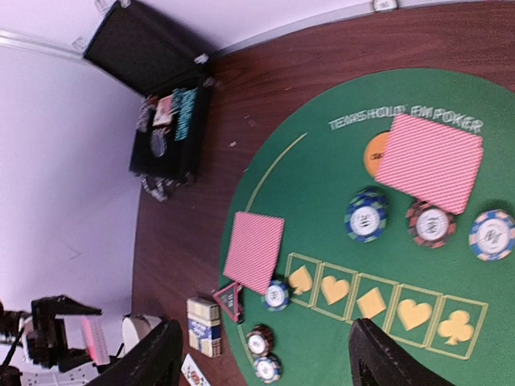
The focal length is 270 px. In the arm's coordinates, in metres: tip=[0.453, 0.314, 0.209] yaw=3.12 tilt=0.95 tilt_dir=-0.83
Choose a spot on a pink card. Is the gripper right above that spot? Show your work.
Pink card: pixel (256, 236)
Going straight down, the gripper lands at: (405, 277)
Error right in the picture ≈ -0.190 m
Error up in the picture ≈ 0.052 m
Picture right, in the arm's axes = (cos(yaw), sin(yaw)) = (cos(3.12), sin(3.12)) = (-1.000, 0.022)
Picture up, in the arm's axes = (-sin(yaw), cos(yaw)) = (-0.022, -1.000)
Move = error right × picture right + error up × picture up = -0.190 × (-1.000, 0.022) + 0.052 × (-0.022, -1.000) = (0.189, -0.056) m
Goal = tip + move = (0.453, 0.314) + (0.189, -0.056) = (0.642, 0.258) m
Distance to move = √(0.189² + (-0.056)²) = 0.197 m
Lined up (within 0.02 m)? 0.197 ≥ 0.02, so no
